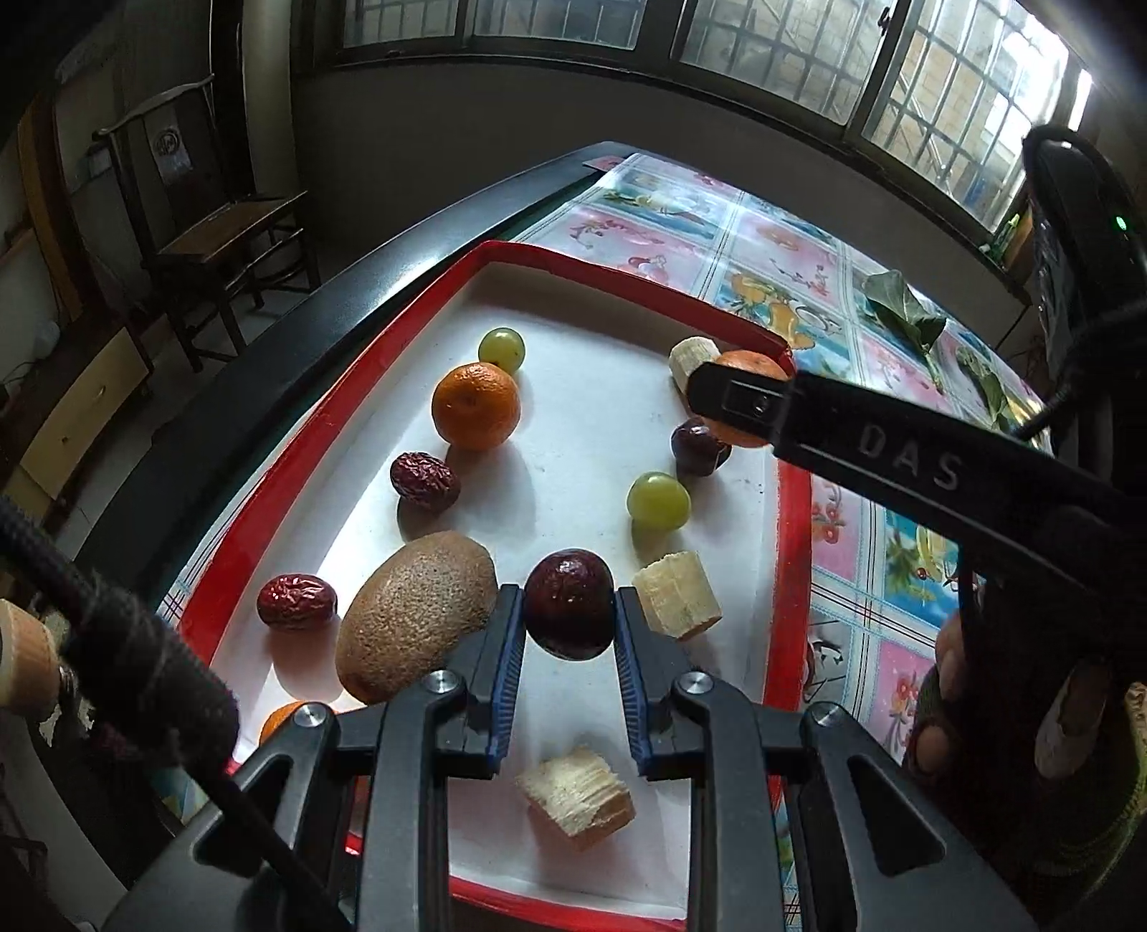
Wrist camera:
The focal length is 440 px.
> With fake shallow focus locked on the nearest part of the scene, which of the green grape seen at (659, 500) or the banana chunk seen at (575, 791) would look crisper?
The banana chunk.
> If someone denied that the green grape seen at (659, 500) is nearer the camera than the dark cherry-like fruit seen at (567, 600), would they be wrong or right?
Right.
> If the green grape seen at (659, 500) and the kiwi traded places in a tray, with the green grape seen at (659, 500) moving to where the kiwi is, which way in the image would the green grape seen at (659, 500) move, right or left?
Left.
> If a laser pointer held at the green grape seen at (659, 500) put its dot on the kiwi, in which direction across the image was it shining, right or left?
Left.
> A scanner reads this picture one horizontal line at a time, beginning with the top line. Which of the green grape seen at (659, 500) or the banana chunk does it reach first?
The green grape.
